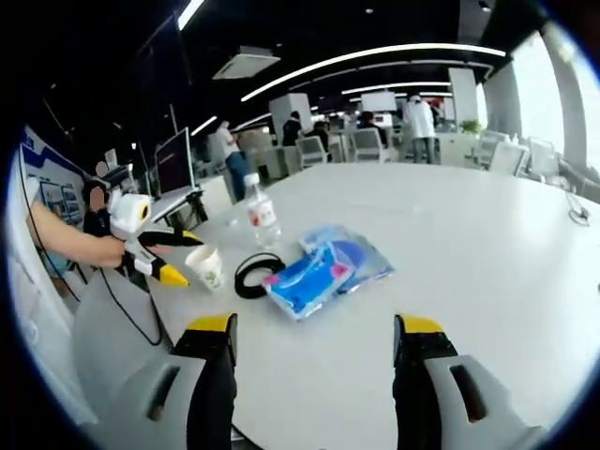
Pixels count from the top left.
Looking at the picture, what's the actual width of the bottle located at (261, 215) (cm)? I'd estimate 5.7 cm.
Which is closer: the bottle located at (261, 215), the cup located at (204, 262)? The cup, I think.
